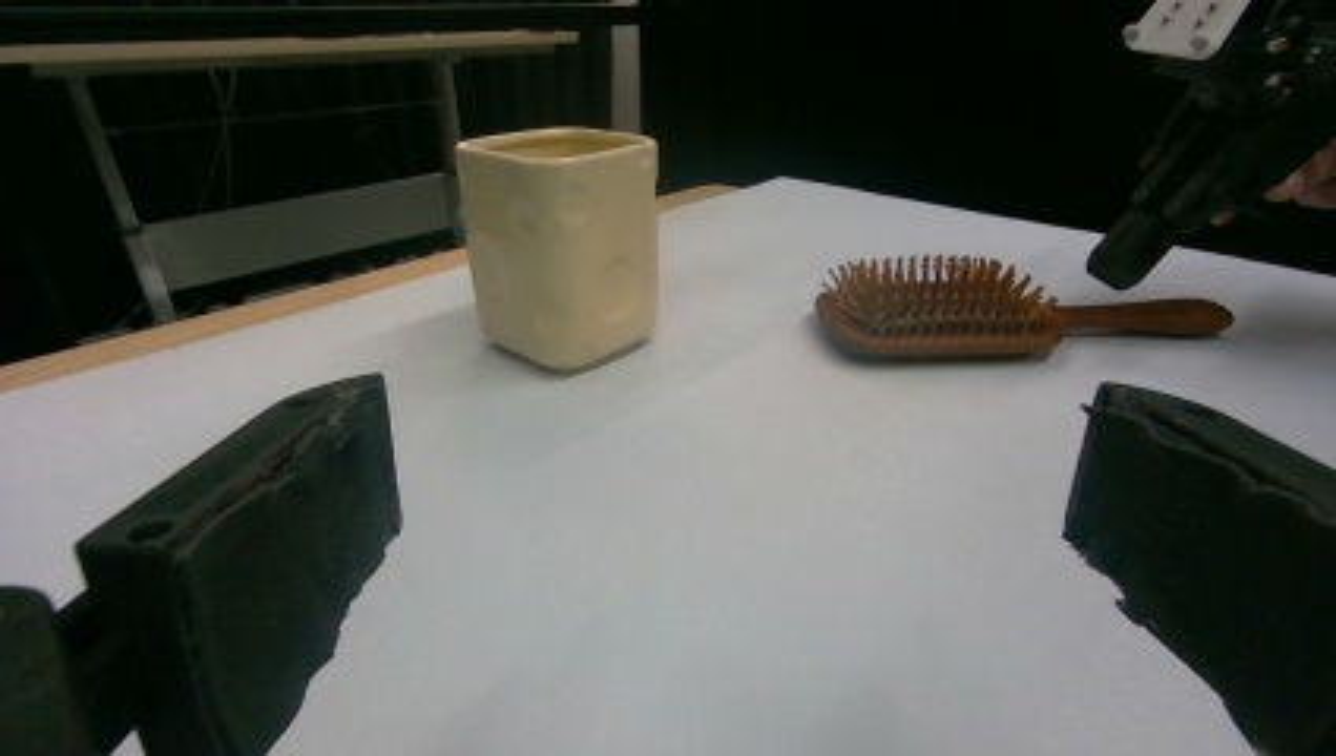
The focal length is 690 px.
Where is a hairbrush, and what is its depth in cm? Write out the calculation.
Position in the image: (934, 307)
Opposite edges: (817, 305), (1217, 305)
Apparent size = 1217 - 817 = 400 px
Real size ≈ 23.6 cm
Distance from the camera = focal length · real size / apparent size = 690 · 23.6 / 400 = 40.7 cm
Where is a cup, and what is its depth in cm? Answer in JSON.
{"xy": [559, 212], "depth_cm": 31.2}
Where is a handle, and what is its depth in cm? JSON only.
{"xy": [1157, 316], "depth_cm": 39.5}
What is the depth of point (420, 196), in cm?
178.6
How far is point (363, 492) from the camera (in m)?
0.086
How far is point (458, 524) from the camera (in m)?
0.255
